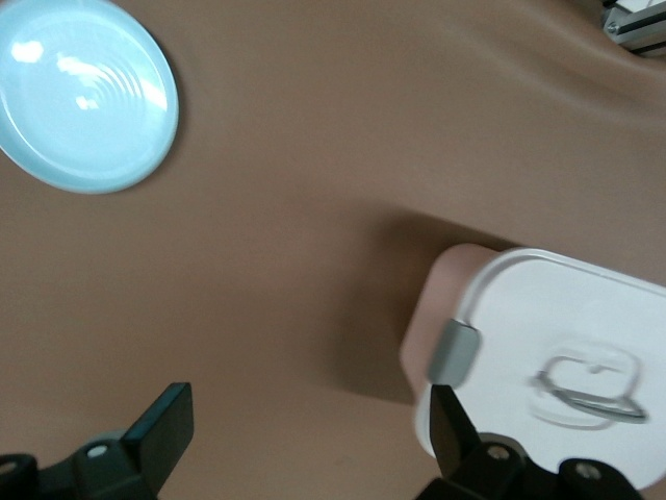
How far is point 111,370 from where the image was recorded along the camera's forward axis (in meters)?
0.484

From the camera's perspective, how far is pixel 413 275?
0.518 meters

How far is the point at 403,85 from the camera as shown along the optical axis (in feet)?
1.505

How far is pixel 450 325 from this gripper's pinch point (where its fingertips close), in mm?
239

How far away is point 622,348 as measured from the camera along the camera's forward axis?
410mm

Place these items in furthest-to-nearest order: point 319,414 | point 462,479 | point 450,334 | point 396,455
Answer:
point 396,455 → point 319,414 → point 450,334 → point 462,479

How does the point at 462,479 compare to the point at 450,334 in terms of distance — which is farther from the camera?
the point at 450,334

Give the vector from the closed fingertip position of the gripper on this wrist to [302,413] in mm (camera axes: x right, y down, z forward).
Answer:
(-35, 151, 378)

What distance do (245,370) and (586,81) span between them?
1.826 ft

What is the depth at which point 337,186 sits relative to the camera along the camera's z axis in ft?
1.558

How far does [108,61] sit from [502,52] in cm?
42.9

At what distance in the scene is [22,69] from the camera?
15.31 inches

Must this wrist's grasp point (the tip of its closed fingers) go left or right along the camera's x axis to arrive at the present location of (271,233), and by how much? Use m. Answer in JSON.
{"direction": "left", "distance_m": 0.066}

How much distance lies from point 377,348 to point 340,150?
0.259 meters

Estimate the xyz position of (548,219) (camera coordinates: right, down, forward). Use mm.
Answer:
(281, -46, 529)

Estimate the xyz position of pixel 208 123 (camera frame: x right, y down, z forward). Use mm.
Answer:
(-138, -142, 435)

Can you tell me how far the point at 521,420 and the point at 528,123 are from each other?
13.55 inches

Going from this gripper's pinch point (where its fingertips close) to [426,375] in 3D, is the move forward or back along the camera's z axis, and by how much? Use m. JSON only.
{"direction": "forward", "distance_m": 0.220}

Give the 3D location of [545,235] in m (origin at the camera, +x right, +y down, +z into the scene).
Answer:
(0.279, -0.025, 0.535)

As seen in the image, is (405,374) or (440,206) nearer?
(440,206)

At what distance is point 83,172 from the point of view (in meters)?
0.420

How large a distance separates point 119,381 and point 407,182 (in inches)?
16.80

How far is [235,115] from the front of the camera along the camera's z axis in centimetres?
43.7

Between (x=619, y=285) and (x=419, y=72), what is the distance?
0.307 m

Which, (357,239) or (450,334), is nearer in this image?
(450,334)

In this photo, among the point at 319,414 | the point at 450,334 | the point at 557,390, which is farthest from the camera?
the point at 319,414

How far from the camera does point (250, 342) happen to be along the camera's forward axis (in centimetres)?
50.5
